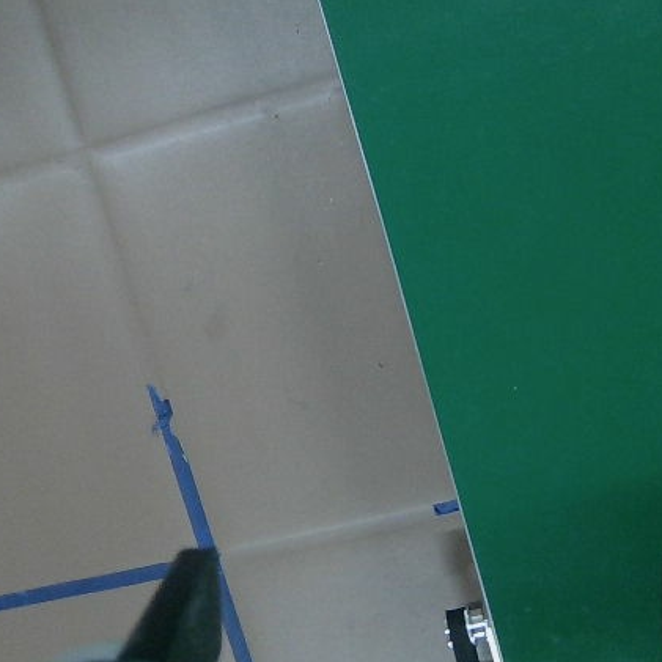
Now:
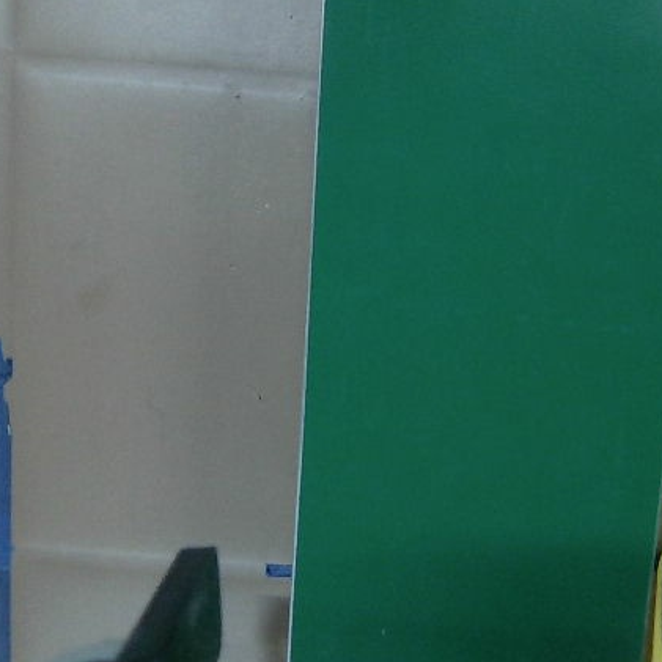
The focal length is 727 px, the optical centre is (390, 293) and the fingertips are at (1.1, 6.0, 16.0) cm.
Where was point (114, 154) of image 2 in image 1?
[192, 202]
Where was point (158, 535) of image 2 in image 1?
[333, 508]
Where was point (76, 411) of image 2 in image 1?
[233, 425]
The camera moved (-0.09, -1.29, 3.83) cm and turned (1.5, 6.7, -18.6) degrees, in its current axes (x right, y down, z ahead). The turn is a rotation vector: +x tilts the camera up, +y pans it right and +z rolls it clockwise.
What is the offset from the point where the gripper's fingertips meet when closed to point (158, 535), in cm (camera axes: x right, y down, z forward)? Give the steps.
Same point in image 1: (333, 508)
Lens distortion: small
With the camera's turn undone = (333, 508) rotated by (-1.5, -6.7, 18.6) degrees = (176, 489)
Disparity in y = 489 - 535 = -46 px
Pixels from centre = 489 - 293 = 196 px
Depth = (focal length · move down - pixels from centre · move ahead) / disparity = (727 · (-1.29) - 196 · 3.83) / (-46) = (-937.83 - 750.68) / (-46) = -1688.51 / (-46) = 36.7 cm
Right of the camera = (x - centre x) · depth / focal length = (158 - 390) · 36.7 / 727 = -11.7 cm
Down from the camera = (y - centre y) · depth / focal length = (535 - 293) · 36.7 / 727 = 12.2 cm
Offset = (right, down, depth) - fingertips = (-11.7, 12.2, 36.7) - (1.1, 6.0, 16.0) = (-12.8, 6.2, 20.7) cm
Between the fingers? no
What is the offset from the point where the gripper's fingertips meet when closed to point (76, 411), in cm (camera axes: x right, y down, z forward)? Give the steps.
Same point in image 1: (233, 425)
Lens distortion: small
With the camera's turn undone = (233, 425) rotated by (-1.5, -6.7, 18.6) degrees = (103, 376)
Disparity in y = 376 - 411 = -35 px
Pixels from centre = 376 - 293 = 83 px
Depth = (focal length · move down - pixels from centre · move ahead) / disparity = (727 · (-1.29) - 83 · 3.83) / (-35) = (-937.83 - 317.89) / (-35) = -1255.72 / (-35) = 35.9 cm
Right of the camera = (x - centre x) · depth / focal length = (76 - 390) · 35.9 / 727 = -15.5 cm
Down from the camera = (y - centre y) · depth / focal length = (411 - 293) · 35.9 / 727 = 5.8 cm
Offset = (right, down, depth) - fingertips = (-15.5, 5.8, 35.9) - (1.1, 6.0, 16.0) = (-16.6, -0.2, 19.9) cm
Between the fingers? no
